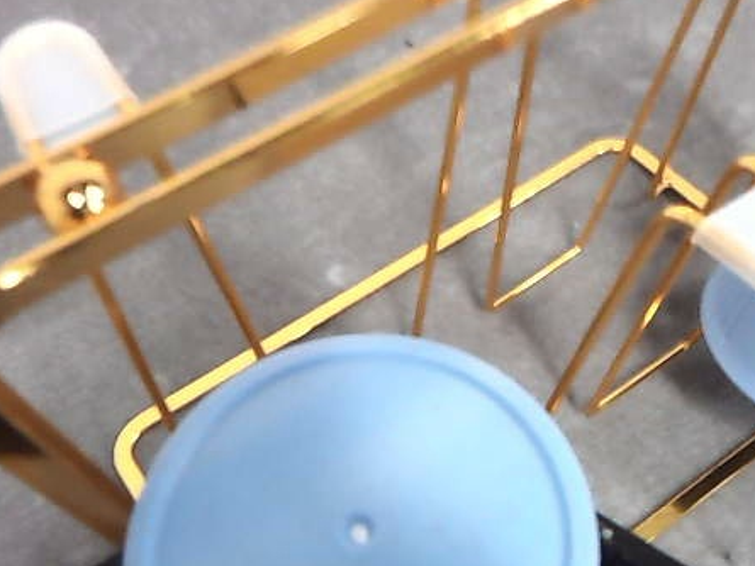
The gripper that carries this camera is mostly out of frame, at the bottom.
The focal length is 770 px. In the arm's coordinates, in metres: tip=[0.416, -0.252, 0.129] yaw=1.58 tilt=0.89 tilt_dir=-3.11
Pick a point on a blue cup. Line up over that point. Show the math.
Blue cup: at (362, 560)
Where the gripper would land: (383, 539)
Gap right in the image: about -0.001 m
Gap up in the image: about -0.018 m
Image right, in the arm's axes = (cos(yaw), sin(yaw)) = (cos(1.58), sin(1.58)) = (-0.009, 1.000)
Image up, in the arm's axes = (-sin(yaw), cos(yaw)) = (-1.000, -0.009)
Move = gap right * image right + gap up * image up = -0.001 * (-0.009, 1.000) + (-0.018) * (-1.000, -0.009) = (0.018, -0.001) m
Target = tip + move = (0.416, -0.252) + (0.018, -0.001) = (0.434, -0.253) m
Length of the move = sqrt(0.018^2 + (-0.001)^2) = 0.018 m
Lined up to begin with (within 0.02 m)? 0.018 < 0.02, so yes
